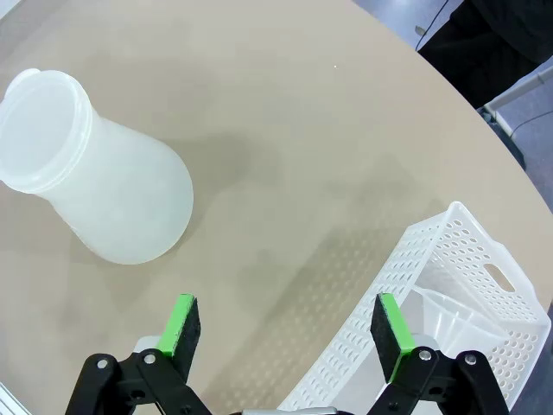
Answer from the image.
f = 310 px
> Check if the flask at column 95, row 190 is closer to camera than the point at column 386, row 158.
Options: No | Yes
Yes
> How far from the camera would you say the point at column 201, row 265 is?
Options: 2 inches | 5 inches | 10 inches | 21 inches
10 inches
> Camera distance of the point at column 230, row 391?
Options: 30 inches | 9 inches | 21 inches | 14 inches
9 inches
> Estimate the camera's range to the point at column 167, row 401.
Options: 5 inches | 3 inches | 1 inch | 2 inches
3 inches
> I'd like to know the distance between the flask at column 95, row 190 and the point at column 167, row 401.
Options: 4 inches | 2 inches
4 inches
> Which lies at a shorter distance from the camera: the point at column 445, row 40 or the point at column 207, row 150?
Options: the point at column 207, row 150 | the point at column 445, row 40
the point at column 207, row 150
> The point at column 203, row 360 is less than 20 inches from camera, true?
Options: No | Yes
Yes
